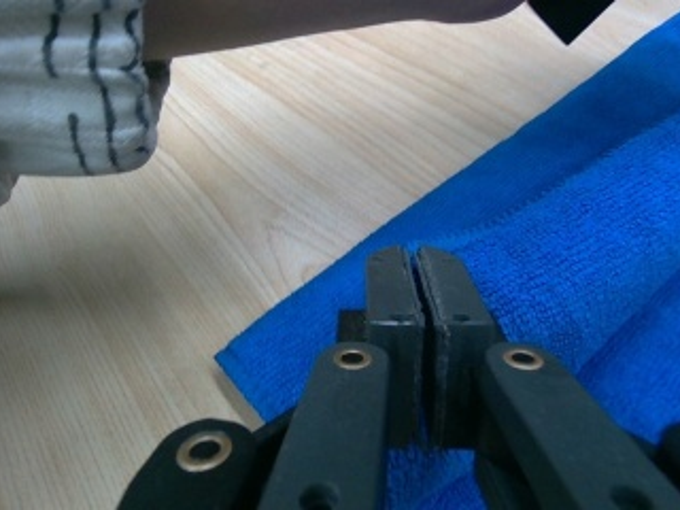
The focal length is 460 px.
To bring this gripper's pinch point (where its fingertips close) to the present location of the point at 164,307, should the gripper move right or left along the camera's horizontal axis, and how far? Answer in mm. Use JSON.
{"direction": "left", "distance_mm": 83}

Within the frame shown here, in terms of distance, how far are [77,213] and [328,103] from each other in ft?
0.443

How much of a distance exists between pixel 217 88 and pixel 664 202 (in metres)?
0.236

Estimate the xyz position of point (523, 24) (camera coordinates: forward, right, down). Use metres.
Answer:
(0.282, 0.116, -0.145)

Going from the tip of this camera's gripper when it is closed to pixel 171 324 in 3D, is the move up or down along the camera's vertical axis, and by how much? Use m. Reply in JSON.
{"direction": "down", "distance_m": 0.019}

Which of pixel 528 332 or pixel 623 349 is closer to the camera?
pixel 528 332

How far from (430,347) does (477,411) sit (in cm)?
1.3

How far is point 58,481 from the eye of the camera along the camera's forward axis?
14.6 centimetres

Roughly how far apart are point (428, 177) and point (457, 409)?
0.145 m

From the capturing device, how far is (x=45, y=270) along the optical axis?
201mm

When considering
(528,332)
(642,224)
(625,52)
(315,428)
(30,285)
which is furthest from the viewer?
(625,52)

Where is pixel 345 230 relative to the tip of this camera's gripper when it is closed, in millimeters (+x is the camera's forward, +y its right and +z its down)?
(82, -13, -17)

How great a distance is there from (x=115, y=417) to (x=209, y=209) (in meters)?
0.094

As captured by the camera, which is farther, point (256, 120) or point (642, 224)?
point (256, 120)

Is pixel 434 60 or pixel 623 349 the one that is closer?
pixel 623 349

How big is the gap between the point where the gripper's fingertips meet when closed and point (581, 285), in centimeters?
4.2

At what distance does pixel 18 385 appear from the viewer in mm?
169

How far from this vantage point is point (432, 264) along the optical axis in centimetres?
9.8

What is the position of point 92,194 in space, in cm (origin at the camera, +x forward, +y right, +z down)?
(22.8, -11.8, -2.9)

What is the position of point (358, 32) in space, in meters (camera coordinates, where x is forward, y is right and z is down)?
(0.297, 0.012, -0.143)

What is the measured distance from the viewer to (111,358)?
17.1 centimetres

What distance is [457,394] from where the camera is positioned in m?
0.077

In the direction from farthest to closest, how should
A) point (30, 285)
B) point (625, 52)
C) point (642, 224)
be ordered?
point (625, 52)
point (30, 285)
point (642, 224)

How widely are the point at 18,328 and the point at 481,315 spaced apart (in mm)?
183

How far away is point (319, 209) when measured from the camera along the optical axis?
0.203 m

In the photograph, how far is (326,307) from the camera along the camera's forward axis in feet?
0.499

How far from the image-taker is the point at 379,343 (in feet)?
0.256
